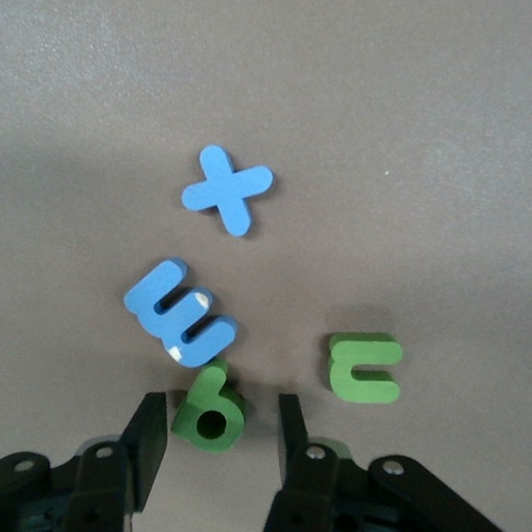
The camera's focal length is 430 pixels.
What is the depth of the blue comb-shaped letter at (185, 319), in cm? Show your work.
True size: about 3.6 cm
Edges: (146, 276), (216, 354)
Apparent size = sqrt((216 - 146)^2 + (354 - 276)^2) = 105 px
Depth = focal length * true size / apparent size = 430 * 3.6 / 105 = 14.7 cm
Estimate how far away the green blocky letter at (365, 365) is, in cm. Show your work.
True size: about 2.5 cm
Edges: (365, 333), (365, 403)
Apparent size = 403 - 333 = 70 px
Depth = focal length * true size / apparent size = 430 * 2.5 / 70 = 15.4 cm
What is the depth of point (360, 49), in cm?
13.4
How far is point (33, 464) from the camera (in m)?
0.109
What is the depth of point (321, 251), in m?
0.148
